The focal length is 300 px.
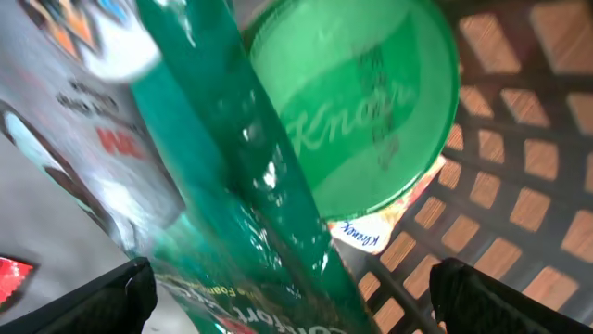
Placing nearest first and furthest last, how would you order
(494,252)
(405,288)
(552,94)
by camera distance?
(552,94), (494,252), (405,288)

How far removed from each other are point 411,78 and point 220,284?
0.08m

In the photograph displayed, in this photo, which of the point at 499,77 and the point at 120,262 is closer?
the point at 499,77

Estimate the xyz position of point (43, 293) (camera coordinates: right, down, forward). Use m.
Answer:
(-0.130, 0.064, 0.151)

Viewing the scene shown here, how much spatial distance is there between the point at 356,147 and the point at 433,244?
12.2 cm

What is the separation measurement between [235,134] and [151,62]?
1.9 cm

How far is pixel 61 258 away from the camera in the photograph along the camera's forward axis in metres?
0.15

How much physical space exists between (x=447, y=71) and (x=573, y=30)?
3.2cm

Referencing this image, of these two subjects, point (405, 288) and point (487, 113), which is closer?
point (487, 113)

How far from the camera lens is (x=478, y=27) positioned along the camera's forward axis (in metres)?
0.10

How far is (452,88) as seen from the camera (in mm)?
86

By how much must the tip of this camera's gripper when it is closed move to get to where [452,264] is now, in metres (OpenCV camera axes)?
(0.047, -0.005, -0.006)

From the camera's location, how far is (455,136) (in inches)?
6.56

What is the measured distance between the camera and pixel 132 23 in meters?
0.05

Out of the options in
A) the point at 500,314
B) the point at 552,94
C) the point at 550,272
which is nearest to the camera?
the point at 500,314

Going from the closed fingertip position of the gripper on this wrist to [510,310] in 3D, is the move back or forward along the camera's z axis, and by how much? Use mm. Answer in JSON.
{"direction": "back", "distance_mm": 30}

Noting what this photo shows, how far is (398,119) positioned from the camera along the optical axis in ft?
0.28

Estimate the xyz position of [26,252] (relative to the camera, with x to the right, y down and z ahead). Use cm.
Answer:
(-13.0, 4.1, 14.3)

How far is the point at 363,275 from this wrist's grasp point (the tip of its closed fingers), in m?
0.12

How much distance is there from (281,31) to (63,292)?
0.17m

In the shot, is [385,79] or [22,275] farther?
[22,275]

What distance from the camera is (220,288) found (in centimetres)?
9.1

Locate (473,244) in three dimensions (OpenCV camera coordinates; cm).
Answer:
(9.3, 4.1, 15.9)

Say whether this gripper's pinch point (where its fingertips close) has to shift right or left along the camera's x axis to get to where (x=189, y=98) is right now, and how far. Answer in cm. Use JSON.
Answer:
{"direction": "left", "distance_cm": 1.9}

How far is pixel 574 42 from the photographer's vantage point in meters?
0.08

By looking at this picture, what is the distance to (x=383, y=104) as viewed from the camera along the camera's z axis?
82 millimetres

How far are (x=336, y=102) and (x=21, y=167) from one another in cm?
14.2
